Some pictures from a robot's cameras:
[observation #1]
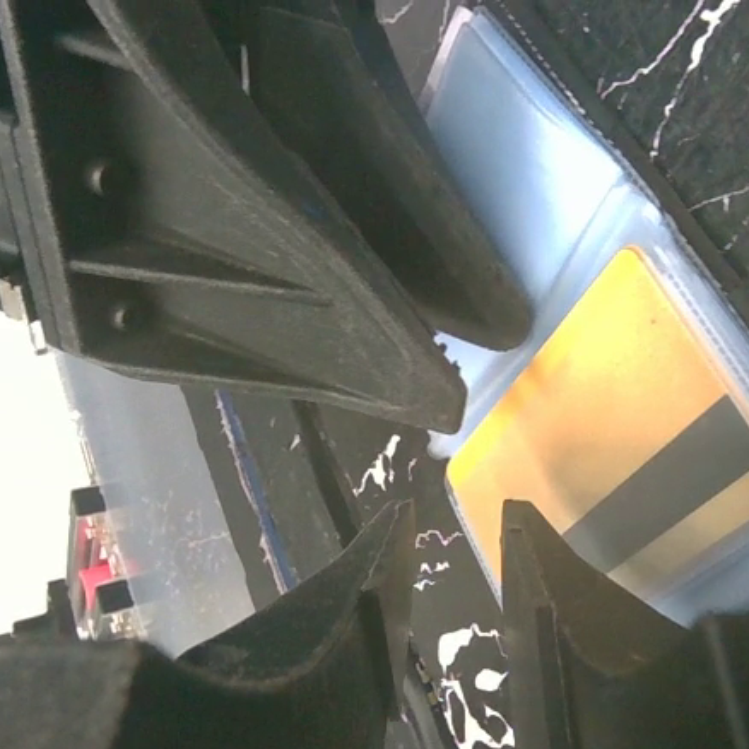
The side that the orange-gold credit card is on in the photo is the right.
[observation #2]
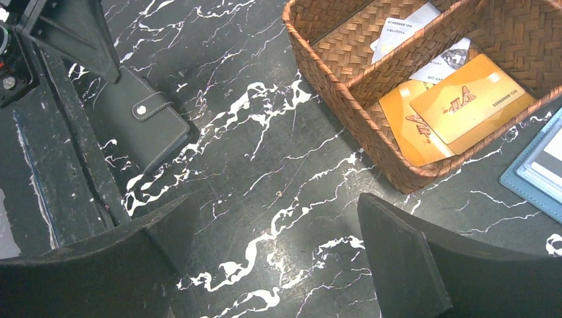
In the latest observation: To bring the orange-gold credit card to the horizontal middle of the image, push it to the left.
